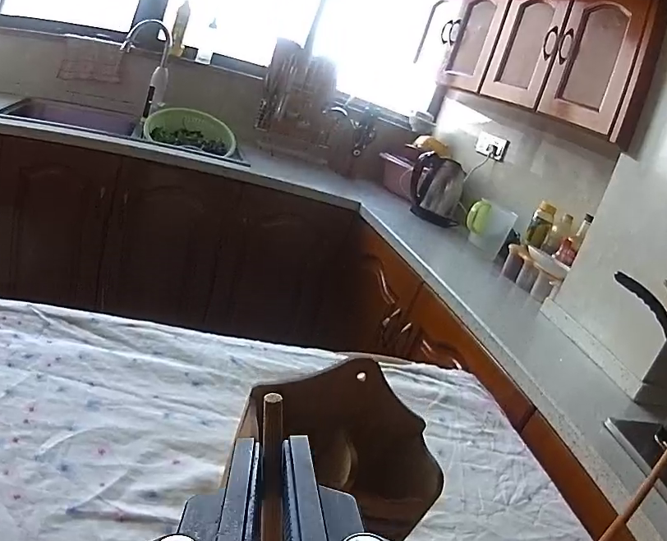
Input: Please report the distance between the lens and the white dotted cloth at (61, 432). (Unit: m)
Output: 0.40
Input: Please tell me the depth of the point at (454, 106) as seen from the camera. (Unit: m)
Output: 2.19
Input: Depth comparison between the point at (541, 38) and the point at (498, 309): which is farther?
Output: point at (541, 38)
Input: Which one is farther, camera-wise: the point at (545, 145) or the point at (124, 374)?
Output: point at (545, 145)
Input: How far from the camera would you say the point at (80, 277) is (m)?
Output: 1.39
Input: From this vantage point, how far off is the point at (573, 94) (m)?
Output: 1.18
